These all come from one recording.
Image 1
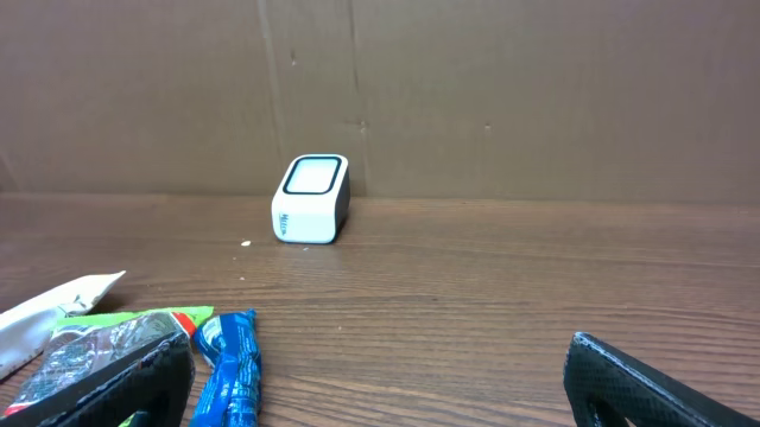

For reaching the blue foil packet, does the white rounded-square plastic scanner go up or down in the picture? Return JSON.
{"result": "down"}
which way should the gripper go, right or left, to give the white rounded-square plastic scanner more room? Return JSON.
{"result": "right"}
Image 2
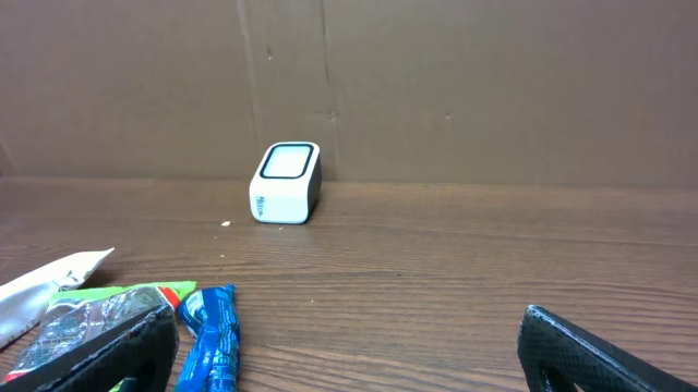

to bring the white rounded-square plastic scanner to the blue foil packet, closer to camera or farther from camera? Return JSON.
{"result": "closer"}
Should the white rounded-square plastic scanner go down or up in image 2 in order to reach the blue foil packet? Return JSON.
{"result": "down"}
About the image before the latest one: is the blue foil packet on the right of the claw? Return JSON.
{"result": false}
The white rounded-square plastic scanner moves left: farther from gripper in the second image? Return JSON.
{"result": true}
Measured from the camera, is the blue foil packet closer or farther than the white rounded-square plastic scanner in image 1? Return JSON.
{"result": "closer"}
